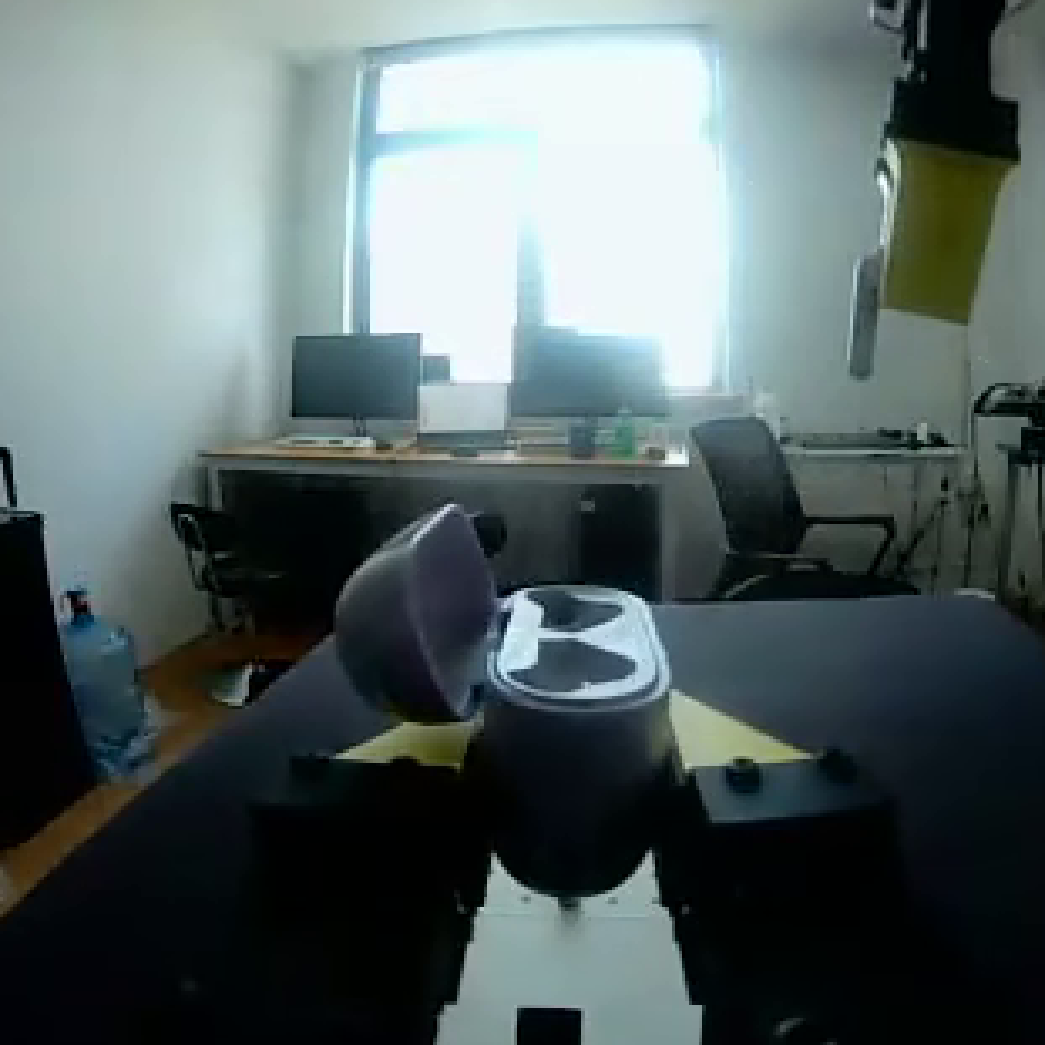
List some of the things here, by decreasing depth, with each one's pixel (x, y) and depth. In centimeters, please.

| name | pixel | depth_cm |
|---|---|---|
| black computer monitor | [367, 374] | 263.8 |
| black computer monitor | [562, 374] | 246.8 |
| wooden desk | [640, 485] | 223.1 |
| black office chair | [240, 593] | 188.7 |
| black office chair | [764, 519] | 176.9 |
| blue water jug | [99, 656] | 138.1 |

